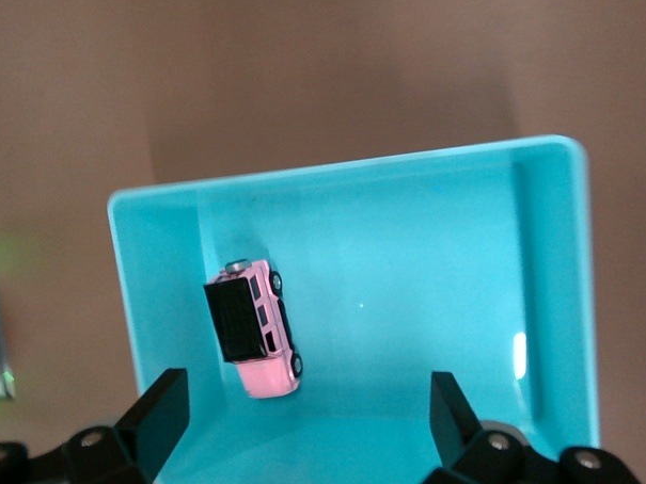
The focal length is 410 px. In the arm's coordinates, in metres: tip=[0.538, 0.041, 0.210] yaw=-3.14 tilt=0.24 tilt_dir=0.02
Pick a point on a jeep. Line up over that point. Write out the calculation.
Jeep: at (255, 329)
Spot straight below the gripper: (381, 269)
Gap right in the picture ≈ -0.099 m
Gap up in the picture ≈ -0.045 m
Picture right, in the arm's axes = (cos(yaw), sin(yaw)) = (cos(-3.14), sin(-3.14)) = (-1.000, -0.002)
Picture up, in the arm's axes = (-sin(yaw), cos(yaw)) = (0.002, -1.000)
Move = gap right * picture right + gap up * picture up = -0.099 * (-1.000, -0.002) + (-0.045) * (0.002, -1.000) = (0.099, 0.045) m
Target = tip + move = (0.538, 0.041) + (0.099, 0.045) = (0.637, 0.086) m
Length of the move = sqrt(0.099^2 + 0.045^2) = 0.109 m
Already lined up (within 0.02 m)? 0.109 >= 0.02, so no
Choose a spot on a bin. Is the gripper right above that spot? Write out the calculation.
Bin: at (556, 292)
Spot straight below the gripper: (381, 269)
Gap right in the picture ≈ 0.131 m
Gap up in the picture ≈ -0.002 m
Picture right, in the arm's axes = (cos(yaw), sin(yaw)) = (cos(-3.14), sin(-3.14)) = (-1.000, -0.002)
Picture up, in the arm's axes = (-sin(yaw), cos(yaw)) = (0.002, -1.000)
Move = gap right * picture right + gap up * picture up = 0.131 * (-1.000, -0.002) + (-0.002) * (0.002, -1.000) = (-0.131, 0.002) m
Target = tip + move = (0.538, 0.041) + (-0.131, 0.002) = (0.407, 0.043) m
Length of the move = sqrt((-0.131)^2 + 0.002^2) = 0.131 m
Lined up (within 0.02 m)? 0.131 >= 0.02, so no
